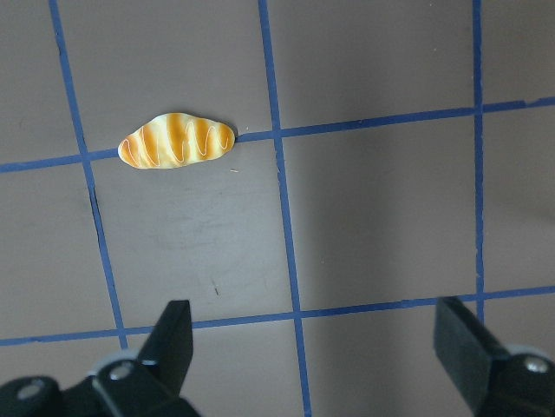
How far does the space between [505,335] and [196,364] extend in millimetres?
423

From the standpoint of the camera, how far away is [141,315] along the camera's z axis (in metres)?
0.550

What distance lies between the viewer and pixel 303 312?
543 millimetres

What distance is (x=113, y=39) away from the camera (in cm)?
47.5

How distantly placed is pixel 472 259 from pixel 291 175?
10.09 inches

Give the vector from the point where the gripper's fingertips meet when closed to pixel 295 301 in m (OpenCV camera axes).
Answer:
(0.003, 0.087, 0.381)

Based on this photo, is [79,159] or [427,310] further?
[427,310]

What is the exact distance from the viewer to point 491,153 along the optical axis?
0.492m

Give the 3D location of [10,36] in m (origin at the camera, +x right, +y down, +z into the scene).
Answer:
(-0.324, -0.201, 0.477)

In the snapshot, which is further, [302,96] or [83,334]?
[83,334]

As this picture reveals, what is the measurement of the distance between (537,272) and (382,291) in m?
0.200

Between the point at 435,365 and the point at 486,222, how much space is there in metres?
0.208

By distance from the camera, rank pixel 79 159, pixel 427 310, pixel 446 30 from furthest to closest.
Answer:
pixel 427 310
pixel 79 159
pixel 446 30

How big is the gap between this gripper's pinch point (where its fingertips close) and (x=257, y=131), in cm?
36.2

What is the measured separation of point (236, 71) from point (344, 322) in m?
0.350

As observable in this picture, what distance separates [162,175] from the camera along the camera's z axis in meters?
0.508

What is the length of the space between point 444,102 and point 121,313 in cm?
49.5

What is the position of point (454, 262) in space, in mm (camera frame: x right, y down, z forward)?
(220, 72, 524)

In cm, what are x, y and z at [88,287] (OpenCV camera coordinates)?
(-26.4, 10.7, 54.3)

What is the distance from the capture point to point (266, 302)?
54.2 cm

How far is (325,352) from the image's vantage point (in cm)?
55.5

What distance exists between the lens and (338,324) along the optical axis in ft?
1.791

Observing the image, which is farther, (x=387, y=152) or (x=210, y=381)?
(x=210, y=381)

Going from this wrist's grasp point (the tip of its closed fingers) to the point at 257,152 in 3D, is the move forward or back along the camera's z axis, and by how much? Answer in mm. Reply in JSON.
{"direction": "forward", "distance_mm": 340}

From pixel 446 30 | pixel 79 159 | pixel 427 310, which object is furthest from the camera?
pixel 427 310

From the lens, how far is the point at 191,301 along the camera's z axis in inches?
21.42

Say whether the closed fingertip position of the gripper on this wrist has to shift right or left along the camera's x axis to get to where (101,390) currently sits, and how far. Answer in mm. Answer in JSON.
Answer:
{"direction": "left", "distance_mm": 53}
